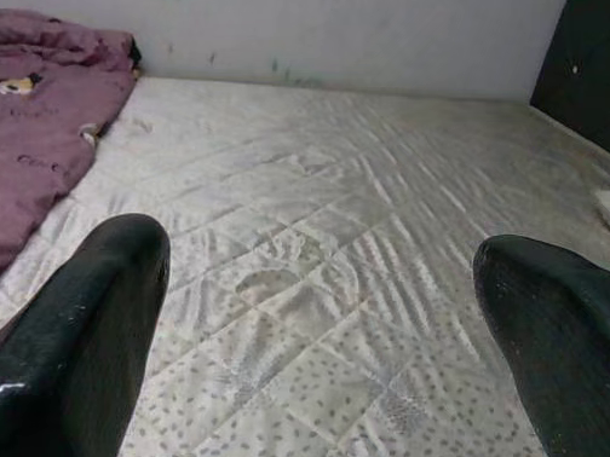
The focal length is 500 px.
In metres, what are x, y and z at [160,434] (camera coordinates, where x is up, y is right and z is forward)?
(-0.202, -0.142, 0.480)

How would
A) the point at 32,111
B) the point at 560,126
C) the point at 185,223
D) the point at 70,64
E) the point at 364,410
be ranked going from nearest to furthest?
the point at 364,410 → the point at 185,223 → the point at 32,111 → the point at 70,64 → the point at 560,126

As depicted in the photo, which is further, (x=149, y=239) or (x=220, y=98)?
(x=220, y=98)

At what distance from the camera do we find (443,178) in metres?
1.06

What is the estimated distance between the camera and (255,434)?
49.2 centimetres

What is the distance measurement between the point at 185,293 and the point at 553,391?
61.4 cm

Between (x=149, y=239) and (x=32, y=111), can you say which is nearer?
(x=149, y=239)

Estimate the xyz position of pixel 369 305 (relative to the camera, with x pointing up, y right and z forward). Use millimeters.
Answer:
(-105, 88, 679)

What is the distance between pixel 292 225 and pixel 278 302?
198 mm

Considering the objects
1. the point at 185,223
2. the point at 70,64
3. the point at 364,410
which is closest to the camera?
the point at 364,410

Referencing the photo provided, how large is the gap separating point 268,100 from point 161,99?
28.8 centimetres

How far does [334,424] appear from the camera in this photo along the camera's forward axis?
20.19 inches

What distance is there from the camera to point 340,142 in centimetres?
116.6

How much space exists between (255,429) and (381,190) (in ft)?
1.94

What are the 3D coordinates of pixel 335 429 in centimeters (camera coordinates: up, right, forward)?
(-20.6, 3.1, 50.7)

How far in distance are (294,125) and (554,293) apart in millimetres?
1178

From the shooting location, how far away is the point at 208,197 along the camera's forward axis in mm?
870

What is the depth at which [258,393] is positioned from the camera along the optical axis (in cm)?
53.5

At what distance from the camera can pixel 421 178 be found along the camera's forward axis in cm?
104.8

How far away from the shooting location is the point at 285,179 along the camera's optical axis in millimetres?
964

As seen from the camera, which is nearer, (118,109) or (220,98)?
(118,109)

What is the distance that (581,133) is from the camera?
1.43m

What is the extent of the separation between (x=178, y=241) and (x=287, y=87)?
0.87 meters
